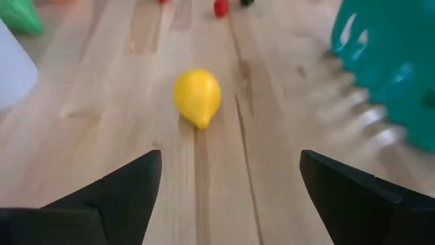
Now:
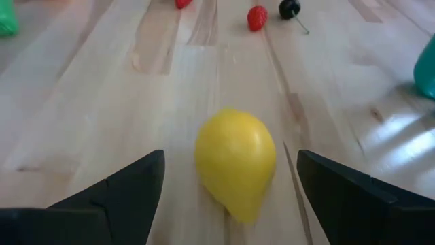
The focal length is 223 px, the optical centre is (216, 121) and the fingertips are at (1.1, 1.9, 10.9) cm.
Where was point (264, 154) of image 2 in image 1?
[213, 93]
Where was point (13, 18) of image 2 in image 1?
[38, 21]
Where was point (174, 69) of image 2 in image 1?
[160, 49]
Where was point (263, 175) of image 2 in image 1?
[212, 104]
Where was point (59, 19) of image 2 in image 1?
[69, 19]
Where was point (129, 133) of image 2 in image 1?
[132, 89]
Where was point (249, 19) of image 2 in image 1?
[215, 9]
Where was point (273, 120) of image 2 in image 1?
[229, 79]
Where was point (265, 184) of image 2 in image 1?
[215, 110]
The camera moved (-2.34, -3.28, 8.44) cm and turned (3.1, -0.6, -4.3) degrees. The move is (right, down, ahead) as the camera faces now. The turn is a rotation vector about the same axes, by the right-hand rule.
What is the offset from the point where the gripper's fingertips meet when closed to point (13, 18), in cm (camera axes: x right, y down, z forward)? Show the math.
Same point in image 1: (38, 21)
Lens distortion: small
With the camera's turn undone = (38, 21) rotated by (-3.1, 0.6, 4.3) degrees = (53, 23)
Parallax in x = 53 - 13 = 40 px
Pixels from centre = 53 - 216 = -163 px
Depth = (focal length · move right - pixels from centre · move ahead) / parallax = (223 · (-2.34) - (-163) · 8.44) / 40 = (-521.82 - (-1375.72)) / 40 = 853.9 / 40 = 21.3 cm
Right of the camera ≈ -19.6 cm
Down from the camera ≈ -10.0 cm
From the fingertips = (right, down, depth) - fingertips = (-19.6, -10.0, 21.3) - (1.1, 1.9, 10.9) = (-20.7, -11.9, 10.4) cm
Would closing now pinch that exact spot? no
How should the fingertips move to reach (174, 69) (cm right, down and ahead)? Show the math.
Same point in image 1: (160, 49)
Lens distortion: small, but the point shifts too little to triangulate reliably
Estimated depth ≈ 19.8 cm
Right of the camera = (x - centre x) · depth / focal length = (174 - 216) · 19.8 / 223 = -3.7 cm
Down from the camera = (y - centre y) · depth / focal length = (69 - 121) · 19.8 / 223 = -4.6 cm
From the fingertips = (right, down, depth) - fingertips = (-3.7, -4.6, 19.8) - (1.1, 1.9, 10.9) = (-4.8, -6.5, 8.9) cm
Would closing now pinch that exact spot? no
